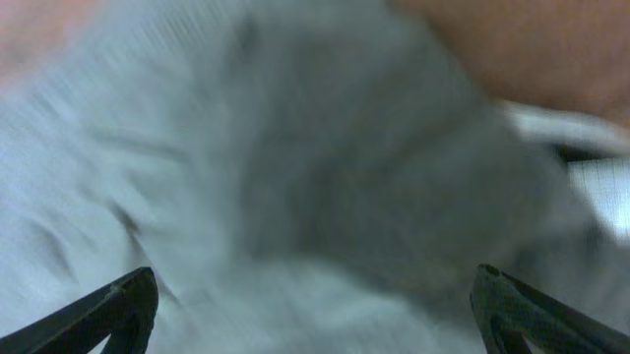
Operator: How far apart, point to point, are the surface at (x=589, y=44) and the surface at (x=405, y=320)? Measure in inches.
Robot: About 6.0 inches apart.
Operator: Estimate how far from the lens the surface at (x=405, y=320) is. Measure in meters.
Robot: Close to 0.156 meters.
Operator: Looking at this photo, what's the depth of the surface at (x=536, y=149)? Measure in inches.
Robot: 5.7 inches or so.
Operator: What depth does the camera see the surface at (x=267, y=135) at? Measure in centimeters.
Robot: Looks like 17.9 centimeters.
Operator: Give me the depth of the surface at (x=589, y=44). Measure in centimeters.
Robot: Close to 14.2 centimeters.
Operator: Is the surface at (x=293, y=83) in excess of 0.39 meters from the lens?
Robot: No
